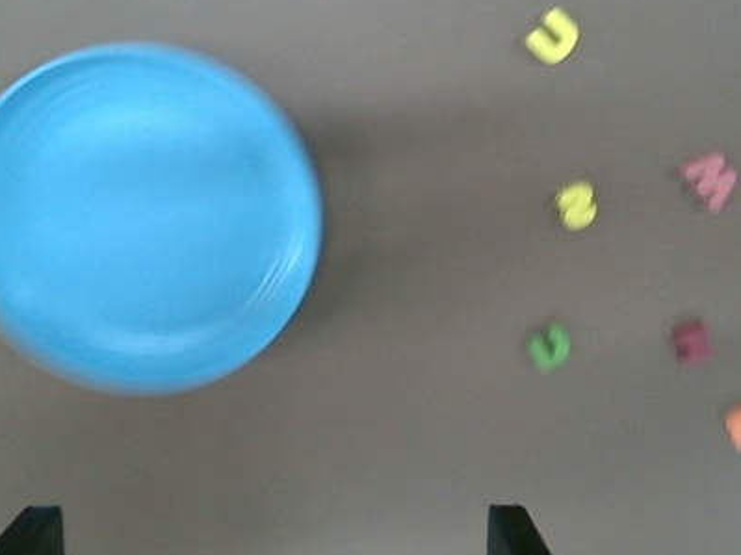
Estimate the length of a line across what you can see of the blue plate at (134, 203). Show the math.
Actual span ≈ 19.7 cm
Edge pixels: (7, 90), (263, 346)
Span in pixels = √((263 - 7)² + (346 - 90)²) = 362 px
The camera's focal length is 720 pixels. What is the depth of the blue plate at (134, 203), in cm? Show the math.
Distance = focal length · actual span / span in pixels = 720 · 19.7 / 362 = 39.2 cm
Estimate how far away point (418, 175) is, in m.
0.431
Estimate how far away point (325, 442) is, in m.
0.480
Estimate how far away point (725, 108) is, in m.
0.435
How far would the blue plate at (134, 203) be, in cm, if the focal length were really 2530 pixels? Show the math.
Distance = focal length · actual span / span in pixels = 2530 · 19.7 / 362 = 137.7 cm
